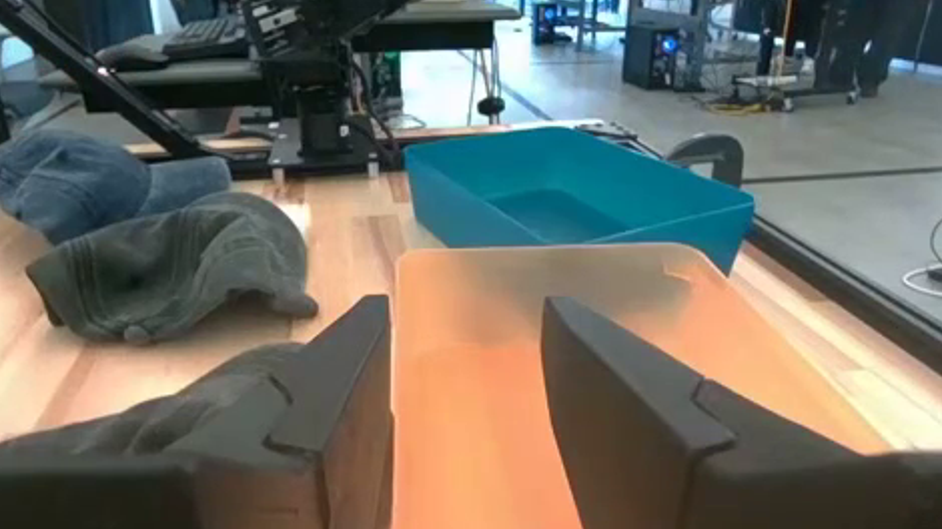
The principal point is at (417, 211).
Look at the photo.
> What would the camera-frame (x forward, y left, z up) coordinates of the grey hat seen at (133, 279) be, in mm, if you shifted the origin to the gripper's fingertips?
(354, 212, -29)
